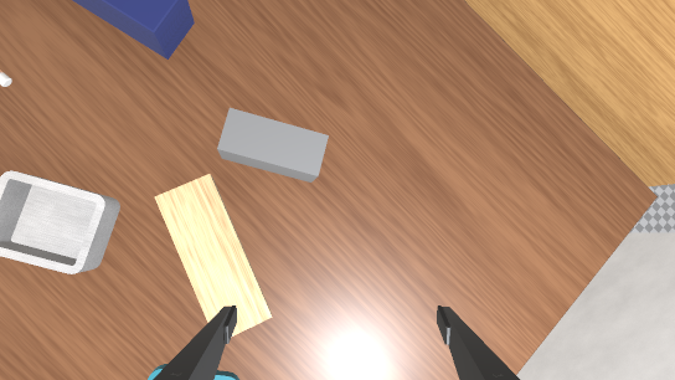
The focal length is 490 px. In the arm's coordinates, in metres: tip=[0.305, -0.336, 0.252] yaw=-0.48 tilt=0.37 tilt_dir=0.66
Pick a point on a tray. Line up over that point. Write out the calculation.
Tray: pixel (47, 224)
Spot straight below the gripper: (284, 258)
Error right in the picture ≈ -0.226 m
Error up in the picture ≈ 0.033 m
Picture right, in the arm's axes = (cos(yaw), sin(yaw)) = (cos(-0.48), sin(-0.48)) = (0.887, -0.462)
Picture up, in the arm's axes = (-sin(yaw), cos(yaw)) = (0.462, 0.887)
Move = error right × picture right + error up × picture up = -0.226 × (0.887, -0.462) + 0.033 × (0.462, 0.887) = (-0.185, 0.134) m
Goal = tip + move = (0.305, -0.336) + (-0.185, 0.134) = (0.120, -0.202) m
Distance to move = √((-0.185)² + 0.134²) = 0.228 m
Lined up already (within 0.02 m)? 0.228 ≥ 0.02, so no
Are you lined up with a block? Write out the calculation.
Block: pixel (212, 252)
Spot straight below the gripper: (284, 258)
Error right in the picture ≈ -0.068 m
Error up in the picture ≈ 0.007 m
Picture right, in the arm's axes = (cos(yaw), sin(yaw)) = (cos(-0.48), sin(-0.48)) = (0.887, -0.462)
Picture up, in the arm's axes = (-sin(yaw), cos(yaw)) = (0.462, 0.887)
Move = error right × picture right + error up × picture up = -0.068 × (0.887, -0.462) + 0.007 × (0.462, 0.887) = (-0.057, 0.038) m
Goal = tip + move = (0.305, -0.336) + (-0.057, 0.038) = (0.248, -0.298) m
Distance to move = √((-0.057)² + 0.038²) = 0.069 m
Lined up (within 0.02 m)? 0.069 ≥ 0.02, so no
